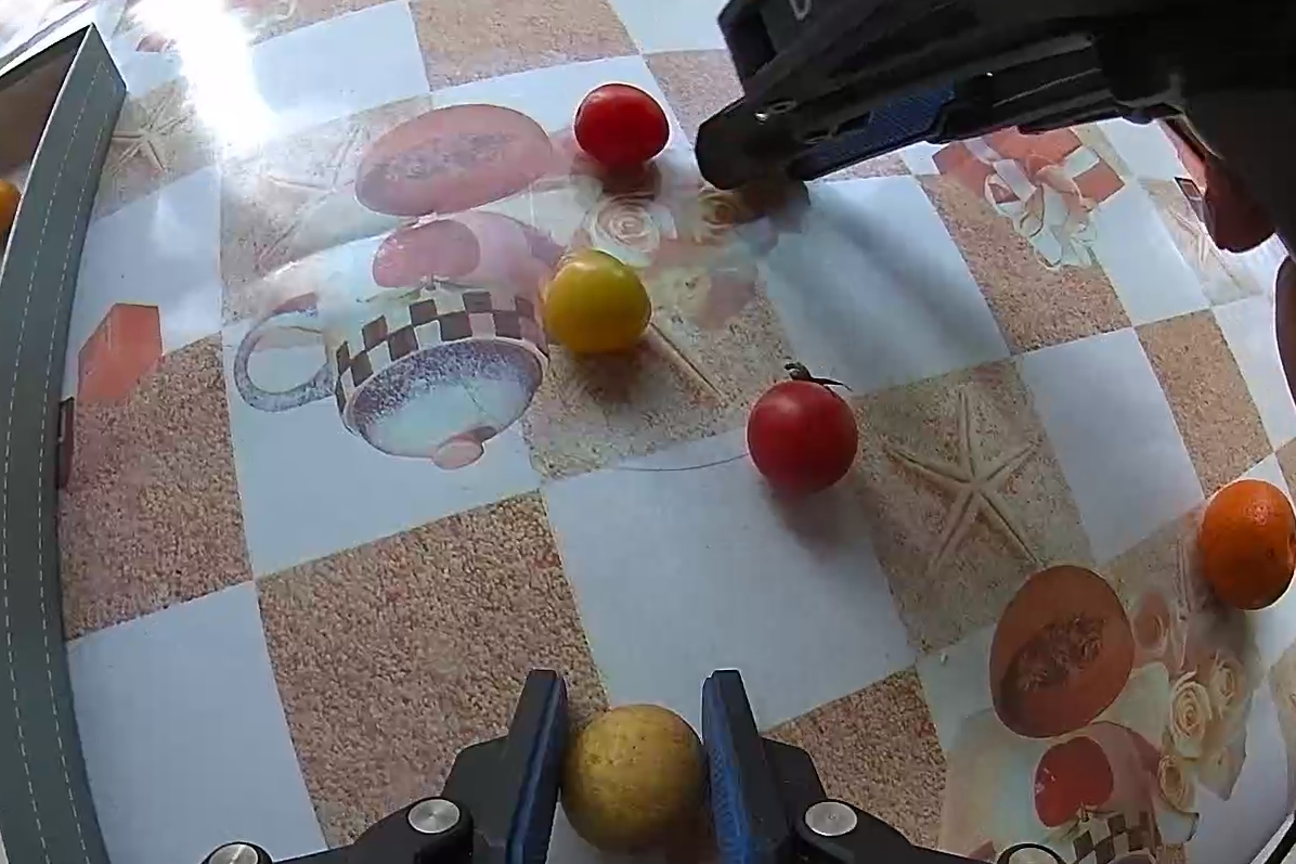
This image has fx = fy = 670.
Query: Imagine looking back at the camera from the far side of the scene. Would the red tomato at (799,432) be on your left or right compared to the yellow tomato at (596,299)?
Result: Left.
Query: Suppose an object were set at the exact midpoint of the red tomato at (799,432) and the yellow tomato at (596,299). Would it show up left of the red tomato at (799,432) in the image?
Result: Yes.
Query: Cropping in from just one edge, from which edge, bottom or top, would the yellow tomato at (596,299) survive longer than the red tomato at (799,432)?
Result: Bottom.
